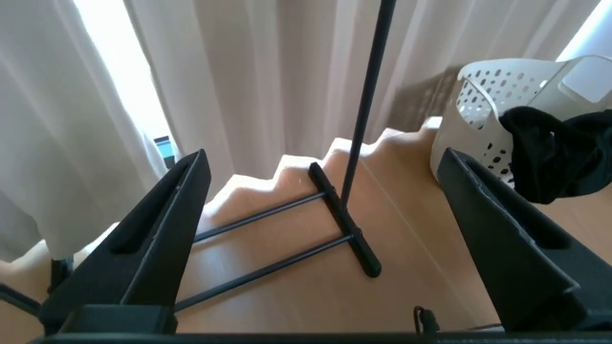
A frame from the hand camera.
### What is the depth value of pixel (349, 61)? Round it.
Roughly 89 centimeters

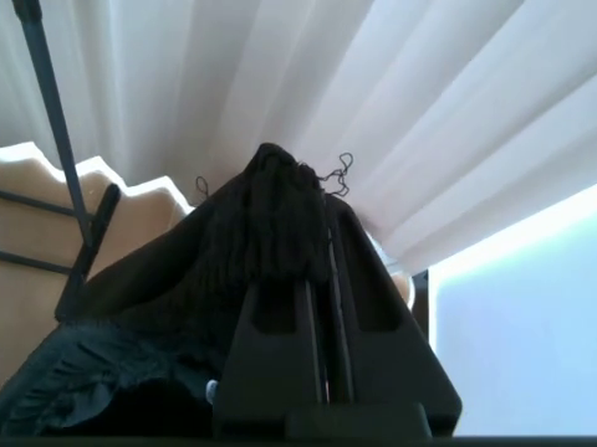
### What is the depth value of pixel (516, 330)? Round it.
Roughly 96 centimeters

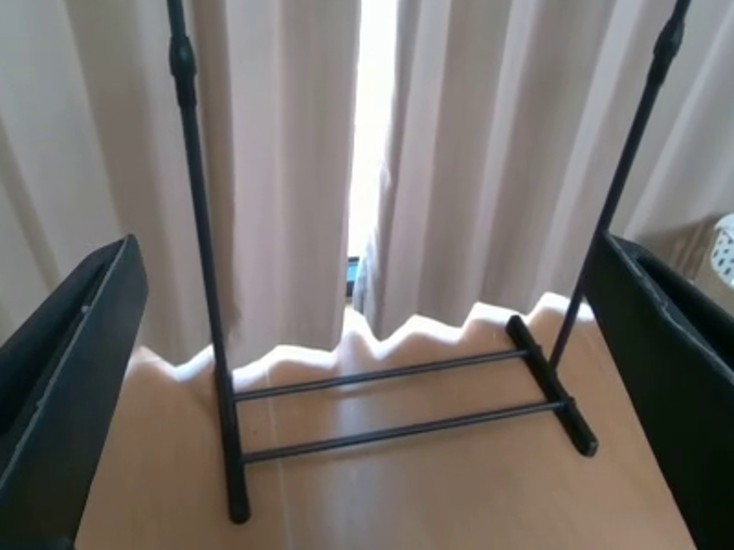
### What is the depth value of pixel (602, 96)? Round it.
Roughly 125 centimeters

